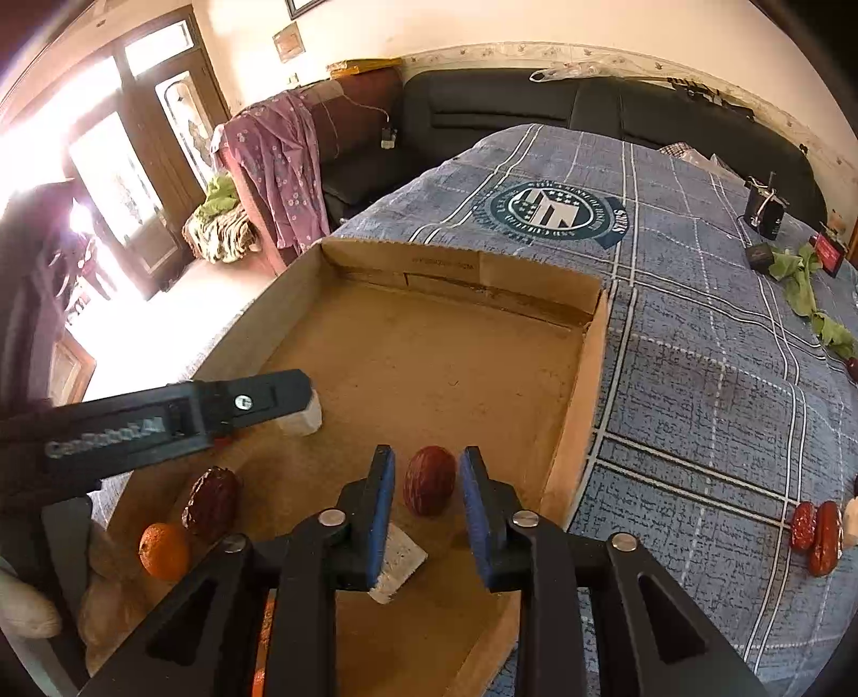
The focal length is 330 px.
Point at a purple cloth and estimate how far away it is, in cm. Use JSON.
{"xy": [279, 167], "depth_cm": 102.2}
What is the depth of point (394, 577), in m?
0.10
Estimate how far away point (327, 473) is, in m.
0.16
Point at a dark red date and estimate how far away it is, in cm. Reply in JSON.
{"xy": [429, 487], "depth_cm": 13.1}
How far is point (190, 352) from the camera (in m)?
1.49
